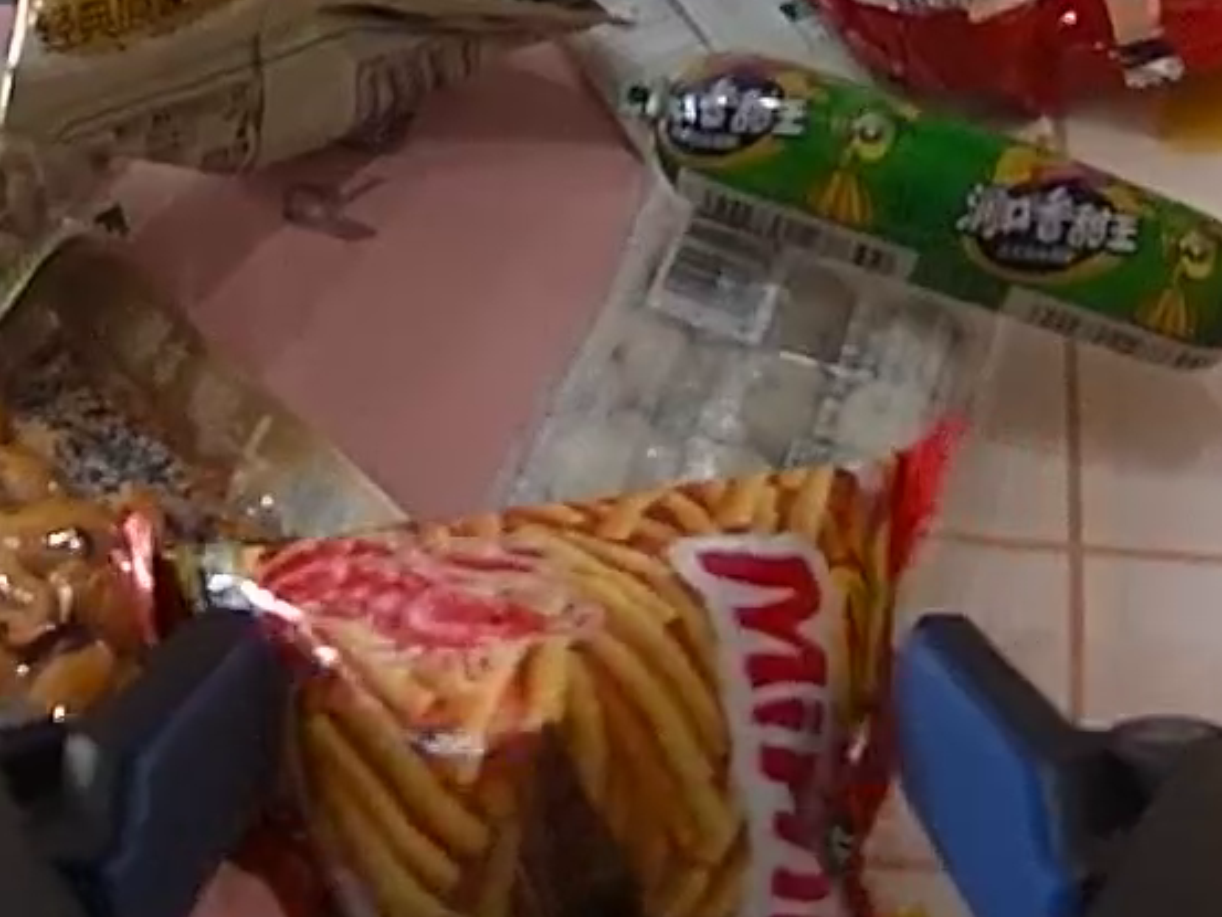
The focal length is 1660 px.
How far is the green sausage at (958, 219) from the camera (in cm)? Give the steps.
Physical size ~ 2.3 cm
Edge pixels: (935, 292), (988, 128)
Size in the image = sqrt((988 - 935)**2 + (292 - 128)**2) = 172 px
Depth = focal length * physical size / size in the image = 1660 * 2.3 / 172 = 22.2 cm
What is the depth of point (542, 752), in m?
0.129
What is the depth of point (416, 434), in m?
0.238
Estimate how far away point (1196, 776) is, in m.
0.088
